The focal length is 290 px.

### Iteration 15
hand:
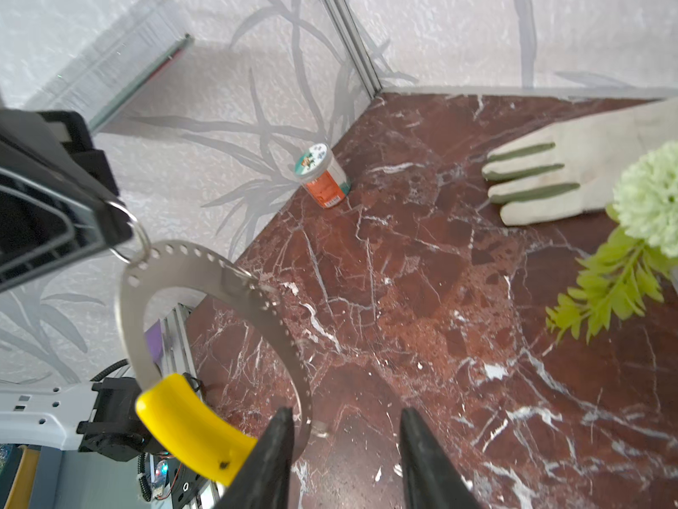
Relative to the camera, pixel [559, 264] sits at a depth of 31.0 centimetres.
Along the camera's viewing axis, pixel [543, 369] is 27.1 centimetres out.

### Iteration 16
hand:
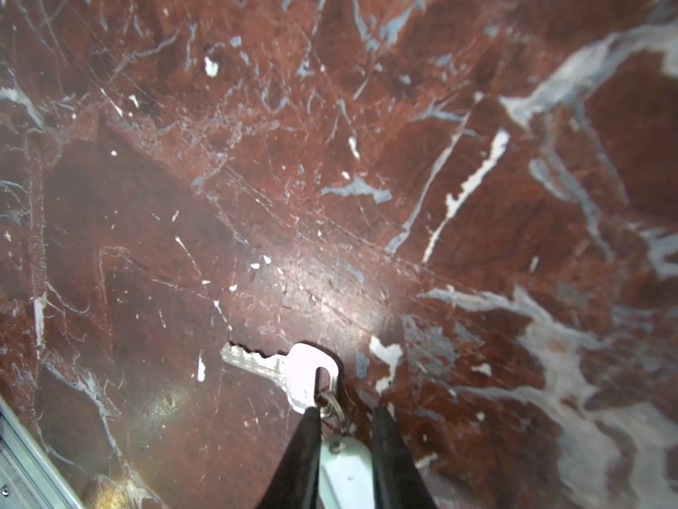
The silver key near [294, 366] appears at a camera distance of 10.5 centimetres.
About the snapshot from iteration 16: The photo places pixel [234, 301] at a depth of 11.3 centimetres.

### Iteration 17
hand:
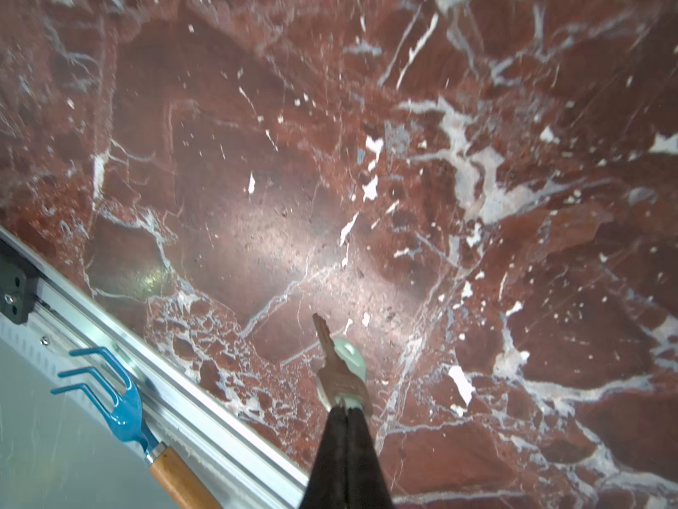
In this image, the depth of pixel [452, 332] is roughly 18.2 centimetres.
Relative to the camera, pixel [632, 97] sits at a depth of 13.3 centimetres.
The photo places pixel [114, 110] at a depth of 21.8 centimetres.

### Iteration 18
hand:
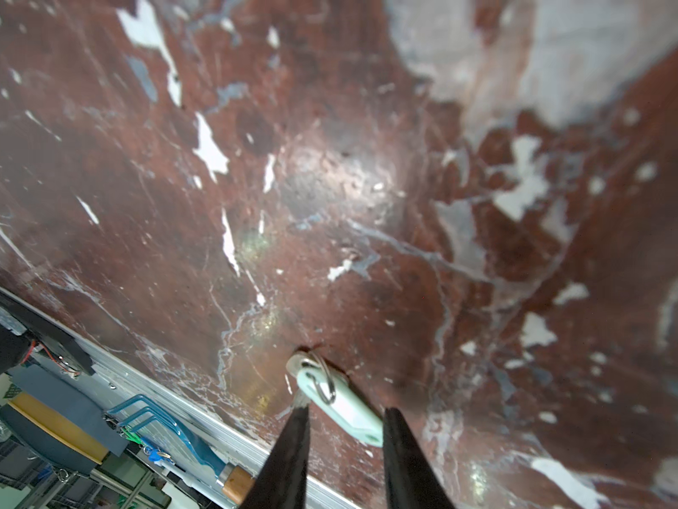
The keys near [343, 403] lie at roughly 10.9 centimetres from the camera.
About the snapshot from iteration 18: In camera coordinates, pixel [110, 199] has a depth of 10.2 centimetres.
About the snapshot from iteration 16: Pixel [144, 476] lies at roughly 16.5 centimetres from the camera.
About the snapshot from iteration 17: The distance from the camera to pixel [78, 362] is 29.7 centimetres.
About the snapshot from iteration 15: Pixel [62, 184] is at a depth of 10.1 centimetres.
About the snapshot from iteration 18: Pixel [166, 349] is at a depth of 17.8 centimetres.
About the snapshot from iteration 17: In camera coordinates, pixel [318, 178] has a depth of 18.5 centimetres.
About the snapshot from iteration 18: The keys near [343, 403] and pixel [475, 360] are 5.7 centimetres apart.
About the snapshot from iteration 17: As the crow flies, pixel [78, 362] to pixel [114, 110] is 24.1 centimetres.
